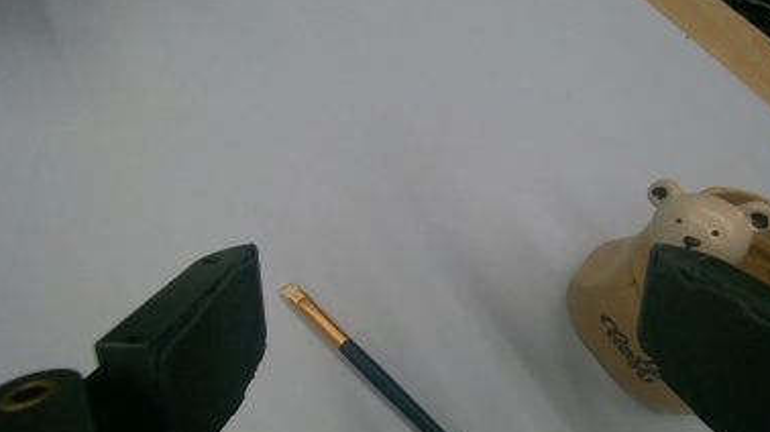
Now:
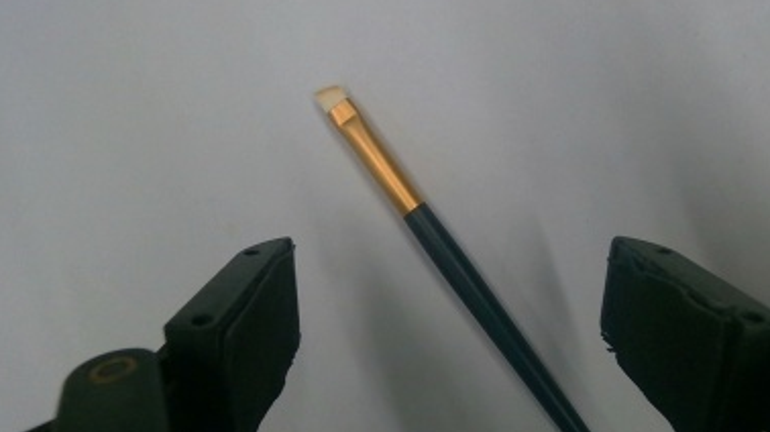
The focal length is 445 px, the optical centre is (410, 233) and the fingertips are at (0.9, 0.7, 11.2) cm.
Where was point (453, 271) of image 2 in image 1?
[373, 375]
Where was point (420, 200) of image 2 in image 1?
[347, 337]
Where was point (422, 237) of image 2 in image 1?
[350, 357]
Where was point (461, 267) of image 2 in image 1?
[377, 371]
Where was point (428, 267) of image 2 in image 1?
[357, 378]
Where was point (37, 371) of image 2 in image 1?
out of view
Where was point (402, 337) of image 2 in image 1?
[346, 426]
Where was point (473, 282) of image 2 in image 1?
[385, 378]
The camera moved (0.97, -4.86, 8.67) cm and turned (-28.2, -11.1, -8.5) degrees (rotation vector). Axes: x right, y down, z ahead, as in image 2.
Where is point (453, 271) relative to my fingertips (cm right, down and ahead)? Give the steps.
In image 1: (373, 375)
Lens distortion: small
Without the rotation = (373, 375) rotated by (28.2, 11.1, 8.5) degrees = (457, 150)
Disparity in y = 150 - 271 = -121 px
Pixels from centre = 150 - 233 = -83 px
Depth = (focal length * move down - pixels from centre * move ahead) / disparity = (445 * (-4.86) - (-83) * 8.67) / (-121) = (-2162.7 - (-719.61)) / (-121) = -1443.09 / (-121) = 11.9 cm
Right of the camera = (x - centre x) * depth / focal length = (453 - 410) * 11.9 / 445 = 1.1 cm
Down from the camera = (y - centre y) * depth / focal length = (271 - 233) * 11.9 / 445 = 1.0 cm
From the fingertips = (right, down, depth) - fingertips = (1.1, 1.0, 11.9) - (0.9, 0.7, 11.2) = (0.2, 0.3, 0.7) cm
Between the fingers? maybe
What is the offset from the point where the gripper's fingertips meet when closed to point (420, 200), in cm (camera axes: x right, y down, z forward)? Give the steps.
In image 1: (347, 337)
Lens distortion: small
Without the rotation = (347, 337) rotated by (28.2, 11.1, 8.5) degrees = (437, 110)
Disparity in y = 110 - 200 = -90 px
Pixels from centre = 110 - 233 = -123 px
Depth = (focal length * move down - pixels from centre * move ahead) / disparity = (445 * (-4.86) - (-123) * 8.67) / (-90) = (-2162.7 - (-1066.41)) / (-90) = -1096.29 / (-90) = 12.2 cm
Right of the camera = (x - centre x) * depth / focal length = (420 - 410) * 12.2 / 445 = 0.3 cm
Down from the camera = (y - centre y) * depth / focal length = (200 - 233) * 12.2 / 445 = -0.9 cm
From the fingertips = (right, down, depth) - fingertips = (0.3, -0.9, 12.2) - (0.9, 0.7, 11.2) = (-0.6, -1.6, 1.0) cm
Between the fingers? maybe
